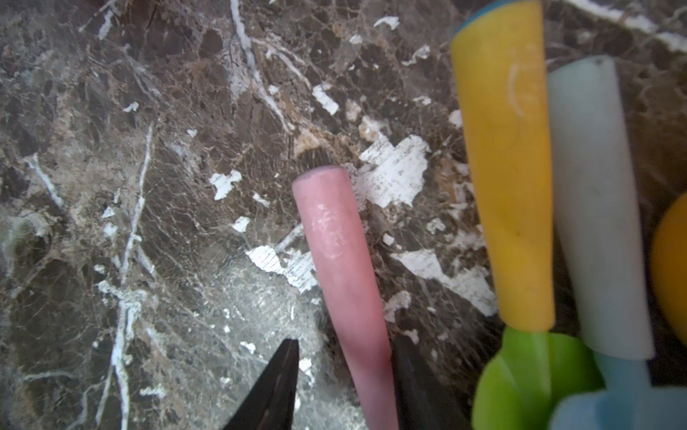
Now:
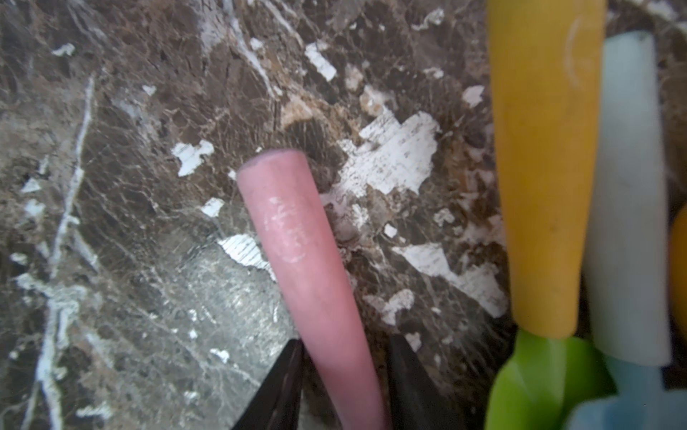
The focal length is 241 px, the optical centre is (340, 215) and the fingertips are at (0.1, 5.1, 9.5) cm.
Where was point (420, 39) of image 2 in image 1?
[409, 73]
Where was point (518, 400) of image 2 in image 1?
[506, 391]
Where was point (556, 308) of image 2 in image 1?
[532, 305]
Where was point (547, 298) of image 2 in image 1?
[523, 295]
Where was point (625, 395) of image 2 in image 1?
[612, 389]
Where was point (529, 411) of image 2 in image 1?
[517, 402]
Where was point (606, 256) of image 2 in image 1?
[583, 257]
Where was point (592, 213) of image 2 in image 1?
[558, 219]
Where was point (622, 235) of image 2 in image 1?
[595, 238]
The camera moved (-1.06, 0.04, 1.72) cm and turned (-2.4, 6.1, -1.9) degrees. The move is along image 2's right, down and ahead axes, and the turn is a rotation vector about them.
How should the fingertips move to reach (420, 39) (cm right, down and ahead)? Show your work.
Same point in image 1: (409, 73)
Lens distortion: small
Without the rotation = (409, 73) rotated by (2.4, -6.1, 1.9) degrees = (388, 65)
Disparity in x = 388 - 420 = -32 px
Pixels from centre = 388 - 340 = 48 px
Depth = (focal length * move right - pixels from centre * move ahead) / disparity = (241 * (-1.06) - 48 * 1.72) / (-32) = (-255.46 - 82.56) / (-32) = -338.02 / (-32) = 10.6 cm
Right of the camera: about 3.5 cm
Down from the camera: about -7.2 cm
Offset = (right, down, depth) - fingertips = (3.5, -7.2, 10.6) - (0.1, 5.1, 9.5) = (3.4, -12.3, 1.1) cm
Between the fingers? no
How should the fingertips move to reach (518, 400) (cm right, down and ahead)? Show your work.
Same point in image 1: (506, 391)
Lens distortion: small
Without the rotation = (506, 391) rotated by (2.4, -6.1, 1.9) degrees = (462, 370)
Disparity in x = 462 - 518 = -56 px
Pixels from centre = 462 - 340 = 122 px
Depth = (focal length * move right - pixels from centre * move ahead) / disparity = (241 * (-1.06) - 122 * 1.72) / (-56) = (-255.46 - 209.84) / (-56) = -465.3 / (-56) = 8.3 cm
Right of the camera: about 6.2 cm
Down from the camera: about 5.9 cm
Offset = (right, down, depth) - fingertips = (6.2, 5.9, 8.3) - (0.1, 5.1, 9.5) = (6.1, 0.8, -1.2) cm
Between the fingers? no
